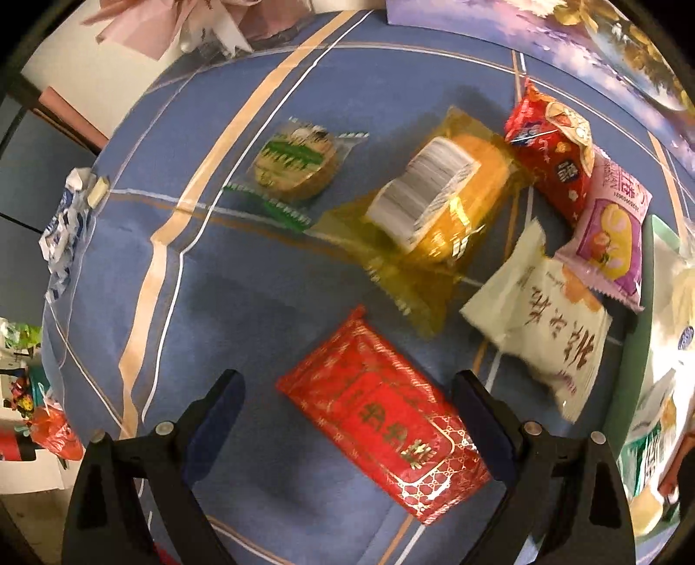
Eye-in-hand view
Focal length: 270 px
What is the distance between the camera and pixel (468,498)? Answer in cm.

The depth is 9.4 centimetres.

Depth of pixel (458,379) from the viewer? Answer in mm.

Pixel (458,379) sits about 99 millimetres away.

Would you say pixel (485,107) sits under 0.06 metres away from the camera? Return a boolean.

False

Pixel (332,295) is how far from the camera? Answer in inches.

5.1 inches or so.

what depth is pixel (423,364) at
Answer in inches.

I'd say 4.5 inches.

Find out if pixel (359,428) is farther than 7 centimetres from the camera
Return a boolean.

True

